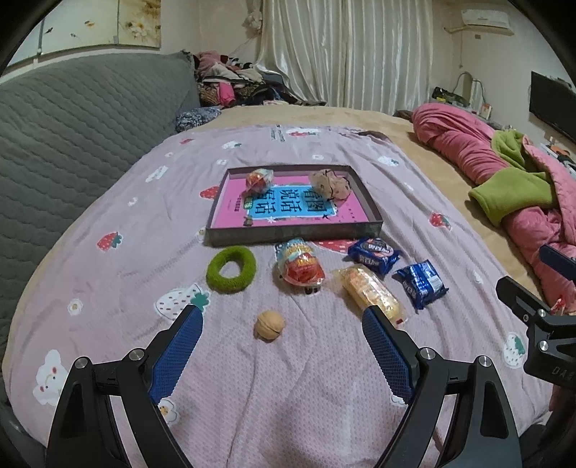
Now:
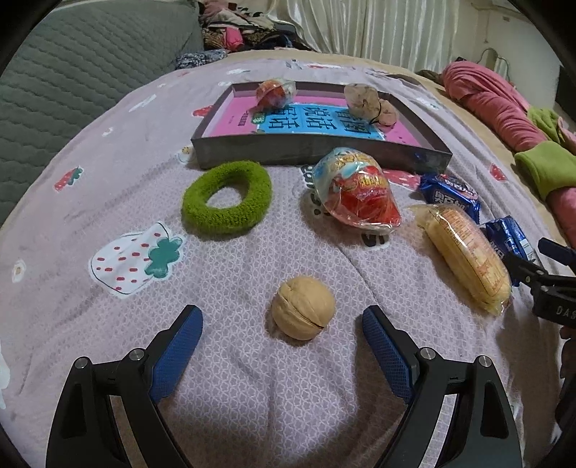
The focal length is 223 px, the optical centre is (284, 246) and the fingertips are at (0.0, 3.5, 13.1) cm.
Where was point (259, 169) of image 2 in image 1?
[248, 253]
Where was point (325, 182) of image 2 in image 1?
[281, 262]
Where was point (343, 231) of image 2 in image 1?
[293, 287]
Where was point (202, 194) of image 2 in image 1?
[217, 267]
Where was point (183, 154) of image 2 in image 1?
[199, 235]
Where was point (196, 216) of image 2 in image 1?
[216, 281]
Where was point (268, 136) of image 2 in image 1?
[253, 227]
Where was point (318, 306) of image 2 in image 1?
[274, 322]
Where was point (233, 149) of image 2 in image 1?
[232, 234]
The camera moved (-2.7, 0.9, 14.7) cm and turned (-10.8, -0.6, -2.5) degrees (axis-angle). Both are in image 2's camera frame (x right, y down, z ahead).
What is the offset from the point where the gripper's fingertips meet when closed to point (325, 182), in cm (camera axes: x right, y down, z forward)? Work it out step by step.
Match in image 1: (281, 262)
Lens distortion: small
Without the rotation = (281, 262) rotated by (10.8, 0.6, 2.5) degrees = (284, 220)
Shift in x = 284 - 325 = -41 px
Pixels from centre = 284 - 284 = 0 px
Depth = (focal length × move right - pixels from centre × move ahead) / shift = (223 × (-2.7) - 0 × 14.7) / (-41) = (-602.1 - 0) / (-41) = -602.1 / (-41) = 14.7 cm
Right of the camera ≈ 2.8 cm
Down from the camera ≈ -4.4 cm
Offset = (right, down, depth) - fingertips = (2.8, -4.4, 14.7) - (0.0, 3.5, 13.1) = (2.8, -7.9, 1.6) cm
Is that point where the fingertips would close? no
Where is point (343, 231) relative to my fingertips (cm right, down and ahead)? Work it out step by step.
Match in image 1: (293, 287)
Lens distortion: small
Without the rotation = (293, 287) rotated by (10.8, 0.6, 2.5) degrees = (294, 245)
Shift in x = 294 - 343 = -49 px
Pixels from centre = 294 - 284 = 10 px
Depth = (focal length × move right - pixels from centre × move ahead) / shift = (223 × (-2.7) - 10 × 14.7) / (-49) = (-602.1 - 147) / (-49) = -749.1 / (-49) = 15.3 cm
Right of the camera ≈ 4.2 cm
Down from the camera ≈ -1.1 cm
Offset = (right, down, depth) - fingertips = (4.2, -1.1, 15.3) - (0.0, 3.5, 13.1) = (4.2, -4.6, 2.2) cm
Is that point where the fingertips would close? no
